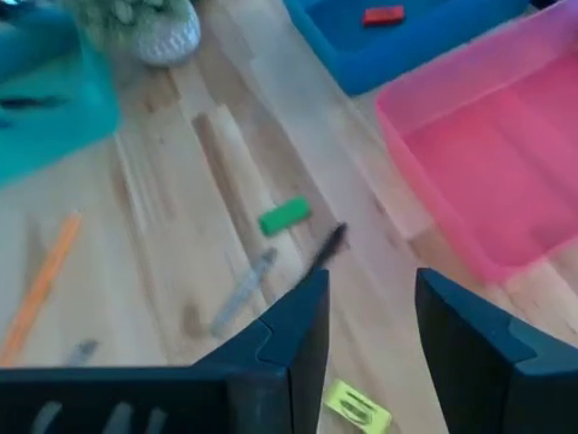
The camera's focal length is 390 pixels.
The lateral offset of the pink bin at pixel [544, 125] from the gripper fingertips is 19 centimetres to the right.
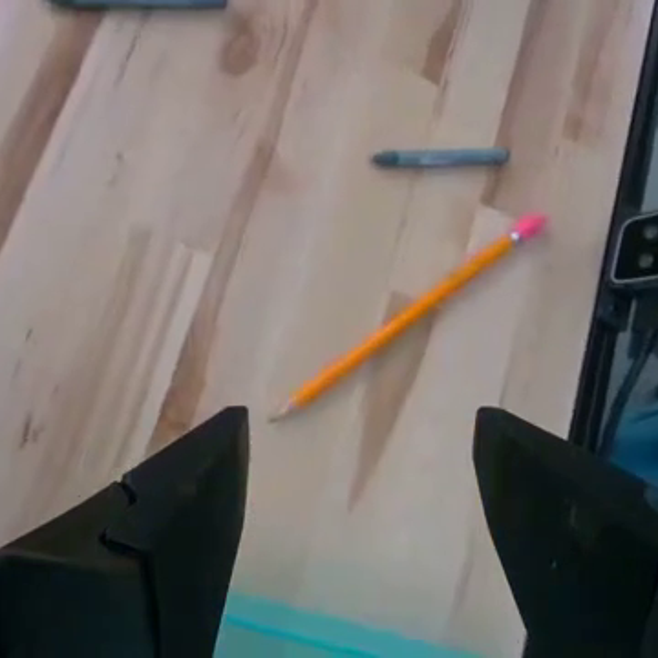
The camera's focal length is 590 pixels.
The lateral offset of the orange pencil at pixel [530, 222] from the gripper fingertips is 11 centimetres to the right.
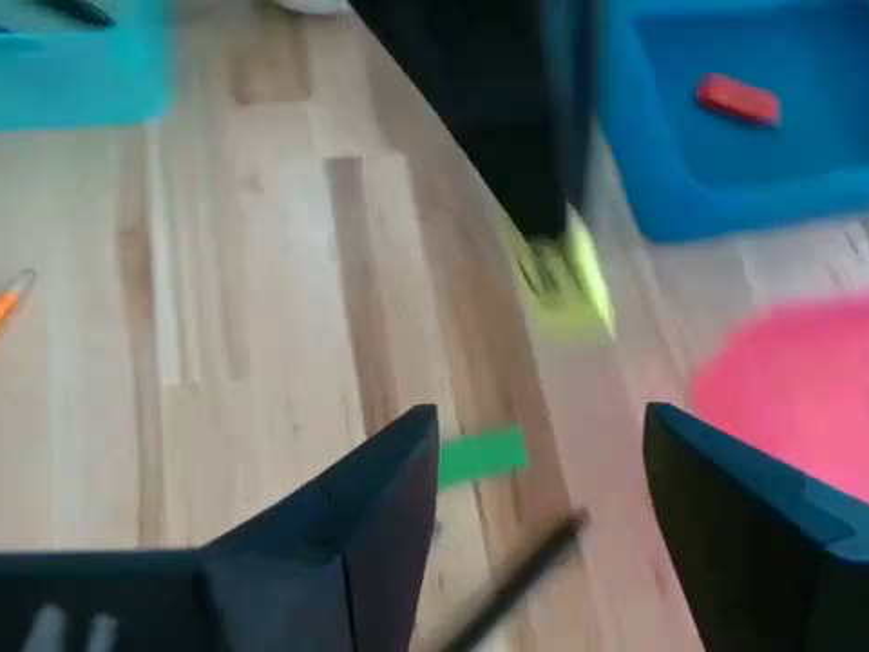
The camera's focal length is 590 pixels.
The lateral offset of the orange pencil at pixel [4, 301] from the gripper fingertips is 23 centimetres to the left.
